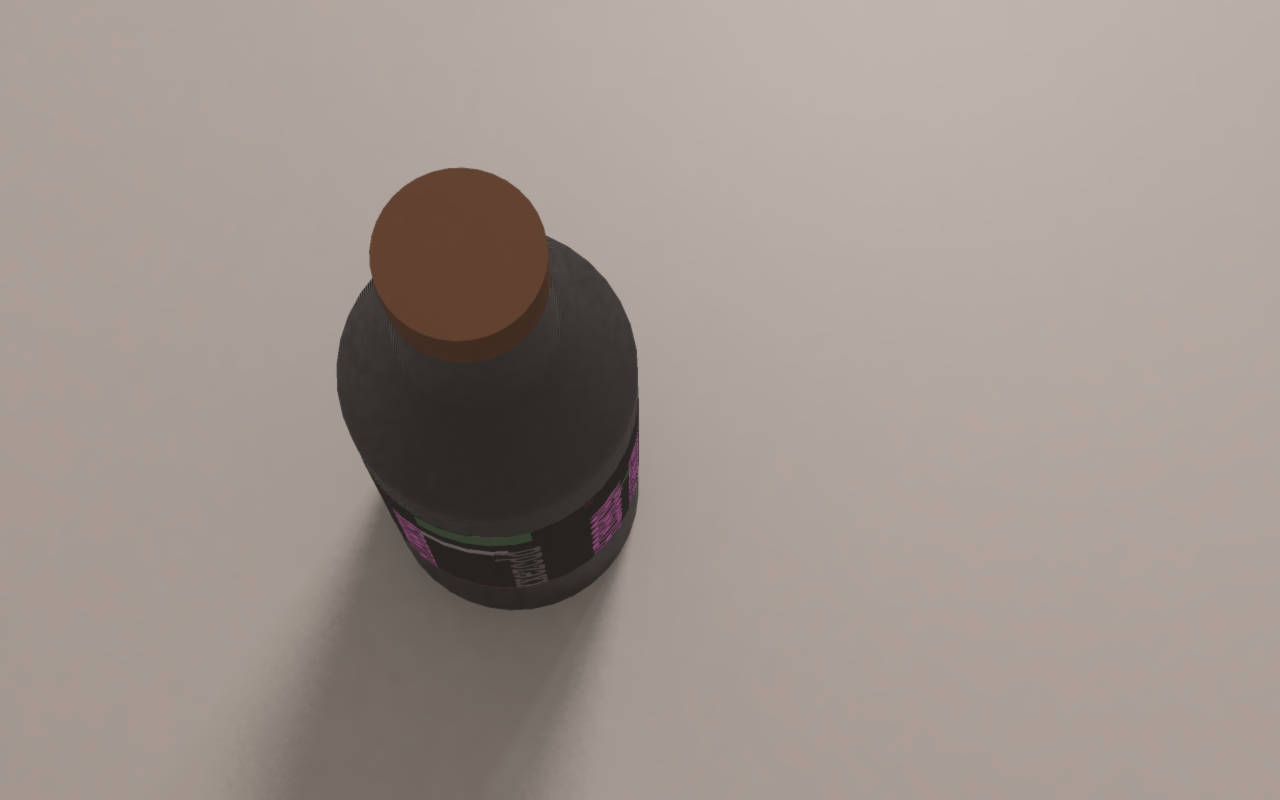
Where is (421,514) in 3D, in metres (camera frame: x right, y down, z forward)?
(-0.044, 0.023, 0.590)

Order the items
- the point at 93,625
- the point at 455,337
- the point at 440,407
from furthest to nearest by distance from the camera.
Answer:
the point at 93,625 > the point at 440,407 > the point at 455,337

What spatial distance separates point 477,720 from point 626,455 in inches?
4.89

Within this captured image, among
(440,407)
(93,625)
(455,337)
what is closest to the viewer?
(455,337)

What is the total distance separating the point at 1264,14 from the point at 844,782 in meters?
0.222

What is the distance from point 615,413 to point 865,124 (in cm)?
18.8

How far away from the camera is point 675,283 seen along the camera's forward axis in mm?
726

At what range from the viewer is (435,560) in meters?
0.658

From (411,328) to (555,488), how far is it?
9.2cm

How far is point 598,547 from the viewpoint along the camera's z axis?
66.6 cm

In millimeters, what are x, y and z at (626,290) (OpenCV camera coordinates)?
(-3, -27, 726)

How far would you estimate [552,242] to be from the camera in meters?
0.580

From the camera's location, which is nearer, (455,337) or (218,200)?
(455,337)

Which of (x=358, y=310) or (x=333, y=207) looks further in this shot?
(x=333, y=207)

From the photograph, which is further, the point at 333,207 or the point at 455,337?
the point at 333,207

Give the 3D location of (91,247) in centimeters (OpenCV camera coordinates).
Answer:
(-13.7, -3.8, 72.8)

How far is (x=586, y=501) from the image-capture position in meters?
0.597

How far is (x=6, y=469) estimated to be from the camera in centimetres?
71.7

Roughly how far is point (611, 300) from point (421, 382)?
0.194 ft

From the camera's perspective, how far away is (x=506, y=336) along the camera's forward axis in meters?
0.493

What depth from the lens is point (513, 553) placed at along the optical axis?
0.620m

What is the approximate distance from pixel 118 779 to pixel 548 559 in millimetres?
135

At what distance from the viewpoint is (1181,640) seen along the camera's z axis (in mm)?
708
